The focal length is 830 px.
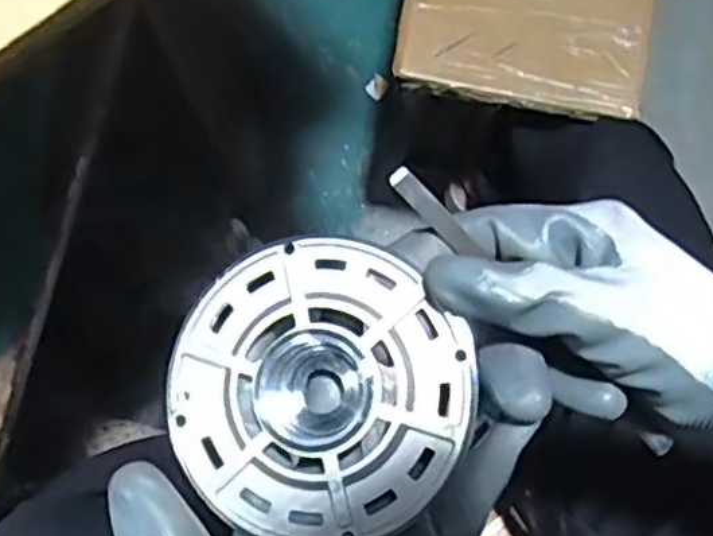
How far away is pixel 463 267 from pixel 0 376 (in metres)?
0.268

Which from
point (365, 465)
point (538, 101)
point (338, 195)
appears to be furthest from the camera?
point (338, 195)

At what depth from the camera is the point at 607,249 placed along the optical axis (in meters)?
0.286

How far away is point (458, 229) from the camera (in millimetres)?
293

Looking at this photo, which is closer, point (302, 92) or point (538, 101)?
point (538, 101)

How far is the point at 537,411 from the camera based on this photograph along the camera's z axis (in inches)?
10.81

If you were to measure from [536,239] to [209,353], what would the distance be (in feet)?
0.413

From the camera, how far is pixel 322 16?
125.7 cm

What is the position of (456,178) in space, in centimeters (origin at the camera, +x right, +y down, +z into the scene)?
(12.5, -11.1, 102.6)

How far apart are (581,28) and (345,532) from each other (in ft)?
2.038

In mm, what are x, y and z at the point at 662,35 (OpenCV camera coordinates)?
(482, -366, 1293)

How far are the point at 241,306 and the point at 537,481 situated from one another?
268 mm

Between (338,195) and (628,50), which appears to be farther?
(338,195)

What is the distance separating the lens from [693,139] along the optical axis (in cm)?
129.4

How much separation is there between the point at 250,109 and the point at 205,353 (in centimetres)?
79.4

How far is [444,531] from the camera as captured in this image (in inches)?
11.56

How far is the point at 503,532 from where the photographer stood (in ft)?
1.855

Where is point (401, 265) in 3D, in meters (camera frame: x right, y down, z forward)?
(0.016, -0.001, 0.298)

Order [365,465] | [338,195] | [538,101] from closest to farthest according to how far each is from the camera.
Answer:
[365,465]
[538,101]
[338,195]

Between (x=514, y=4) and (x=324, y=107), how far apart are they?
0.468 metres

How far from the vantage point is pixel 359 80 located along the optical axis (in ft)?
4.052

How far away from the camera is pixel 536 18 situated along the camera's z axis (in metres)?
0.787

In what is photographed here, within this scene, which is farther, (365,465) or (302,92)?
(302,92)
